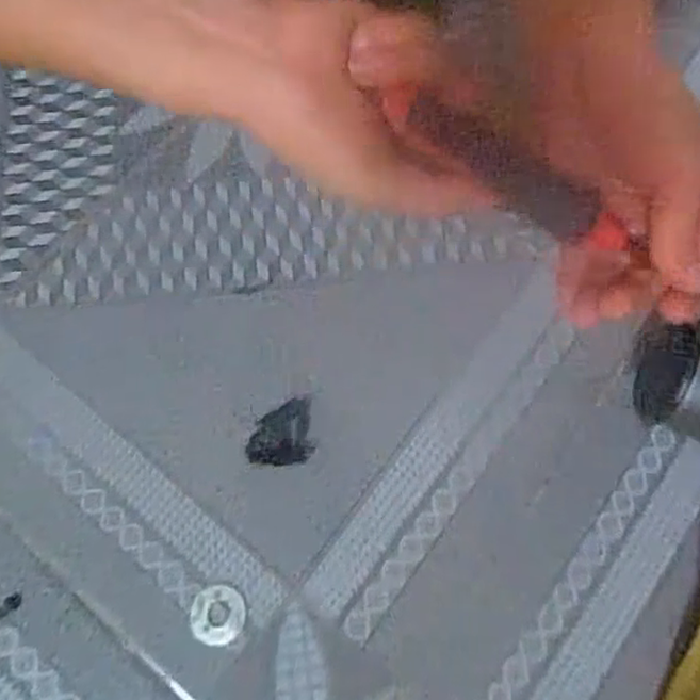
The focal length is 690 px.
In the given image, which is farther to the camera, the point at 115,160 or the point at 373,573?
the point at 115,160

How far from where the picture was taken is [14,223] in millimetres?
412

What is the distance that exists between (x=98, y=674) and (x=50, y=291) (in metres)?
0.203

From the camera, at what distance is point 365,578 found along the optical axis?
37.7 centimetres

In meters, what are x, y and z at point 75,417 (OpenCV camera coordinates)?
(-0.153, 0.035, 0.392)

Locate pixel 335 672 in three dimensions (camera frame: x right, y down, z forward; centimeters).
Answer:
(-0.8, 15.5, 36.7)

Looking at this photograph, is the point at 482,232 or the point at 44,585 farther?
the point at 482,232

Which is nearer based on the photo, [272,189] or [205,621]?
[205,621]

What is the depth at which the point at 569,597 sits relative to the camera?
0.375 meters

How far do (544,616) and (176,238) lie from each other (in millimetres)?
288

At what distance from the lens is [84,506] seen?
38.2 centimetres

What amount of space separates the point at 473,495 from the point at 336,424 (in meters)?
0.083

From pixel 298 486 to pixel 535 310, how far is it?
166 millimetres

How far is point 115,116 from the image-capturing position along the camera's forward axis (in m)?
0.431

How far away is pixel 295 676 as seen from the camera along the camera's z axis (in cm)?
36.7

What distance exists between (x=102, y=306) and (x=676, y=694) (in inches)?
13.81

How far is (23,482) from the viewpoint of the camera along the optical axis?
0.383m

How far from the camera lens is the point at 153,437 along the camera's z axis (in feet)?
1.280

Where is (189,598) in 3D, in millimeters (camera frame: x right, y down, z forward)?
(-82, 123, 373)

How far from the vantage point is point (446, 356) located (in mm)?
403

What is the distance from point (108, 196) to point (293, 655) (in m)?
0.277
